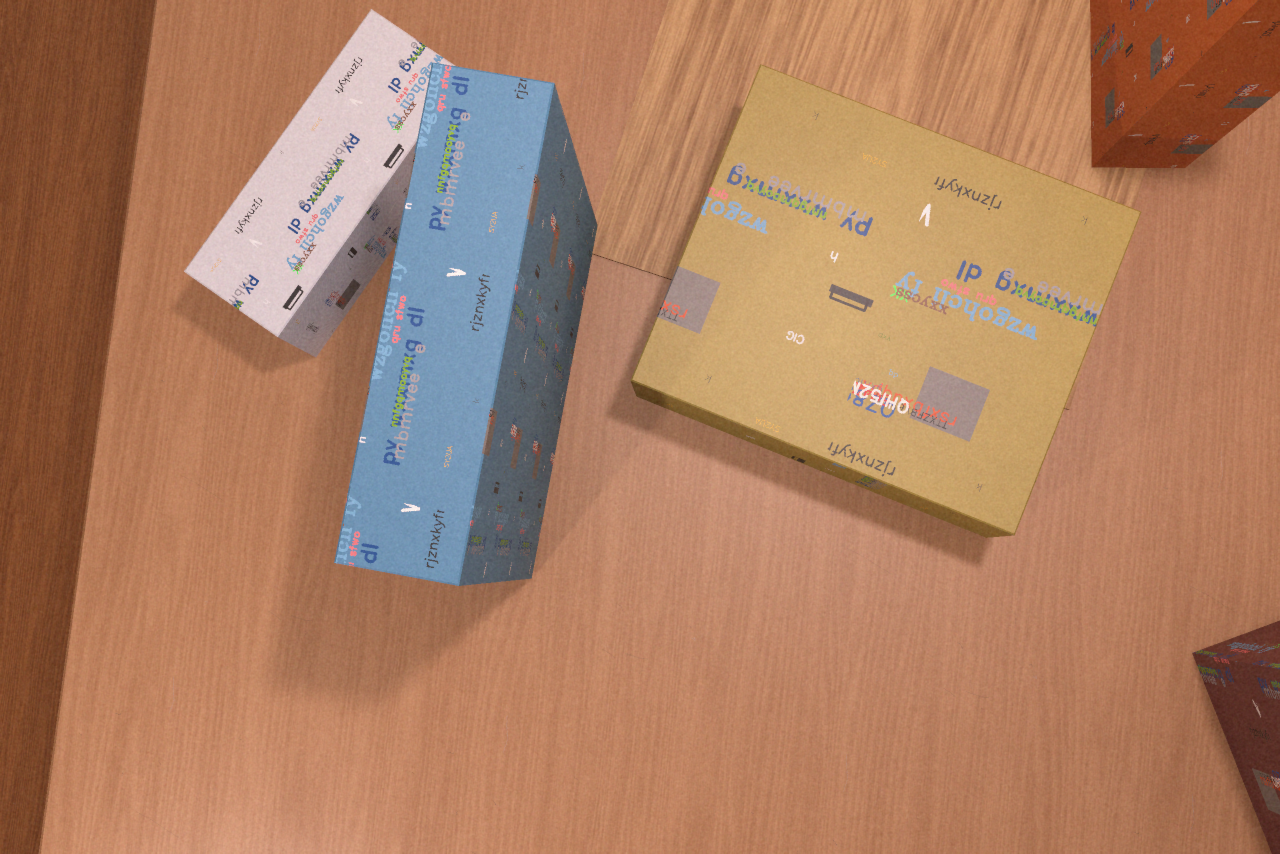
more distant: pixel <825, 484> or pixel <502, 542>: Pixel <825, 484>
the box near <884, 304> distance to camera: 86 cm
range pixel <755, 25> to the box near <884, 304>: 21 cm
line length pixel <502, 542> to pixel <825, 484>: 24 cm
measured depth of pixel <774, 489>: 94 cm
